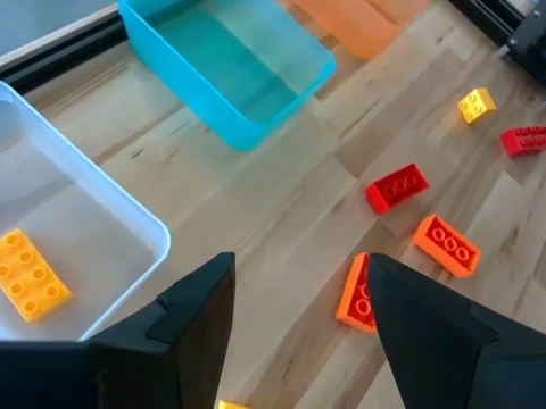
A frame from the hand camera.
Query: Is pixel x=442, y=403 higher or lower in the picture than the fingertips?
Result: In the picture, pixel x=442, y=403 appears lower than the fingertips.
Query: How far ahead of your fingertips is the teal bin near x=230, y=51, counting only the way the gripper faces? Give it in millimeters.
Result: To be level with the teal bin near x=230, y=51, the gripper must still advance 354 mm.
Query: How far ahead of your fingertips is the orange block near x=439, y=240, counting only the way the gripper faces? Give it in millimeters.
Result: To be level with the orange block near x=439, y=240, the gripper must still advance 249 mm.
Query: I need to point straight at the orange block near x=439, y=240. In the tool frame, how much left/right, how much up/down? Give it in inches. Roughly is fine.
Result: In the tool frame, pointing the fingers straight at the orange block near x=439, y=240 calls for a shift of 6 in right and 4 in down.
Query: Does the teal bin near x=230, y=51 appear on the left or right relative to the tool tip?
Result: Measured against the claw, the teal bin near x=230, y=51 lies left.
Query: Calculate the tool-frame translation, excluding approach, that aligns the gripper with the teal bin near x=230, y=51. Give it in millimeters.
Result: To center the teal bin near x=230, y=51 on the tool axis, the gripper moves 61 mm left and 80 mm up.
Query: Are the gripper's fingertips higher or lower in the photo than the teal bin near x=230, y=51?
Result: In the photo, the gripper's fingertips appear lower than the teal bin near x=230, y=51.
